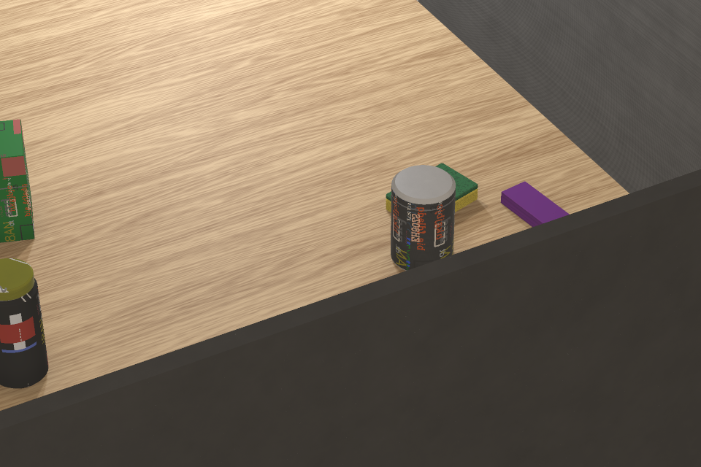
Input: What's the camera's distance to the surface at 167,220?
A: 2 ft B: 4 ft C: 1 ft D: 8 ft
Output: D
Input: Which sits in front relative to the camera, the surface at 650,293 or the can at 422,216?
A: the can at 422,216 B: the surface at 650,293
Output: B
Input: Has the surface at 37,363 got more than 8.9 ft of space between it and the camera?
A: Yes B: No
Output: B
Input: Now find how far the surface at 17,188 is from the surface at 650,293. A rough figure will do.
Output: 3 ft.
Input: How far does the block at 531,204 lie from the point of view of this shot?
A: 7 ft B: 4 ft
Output: A
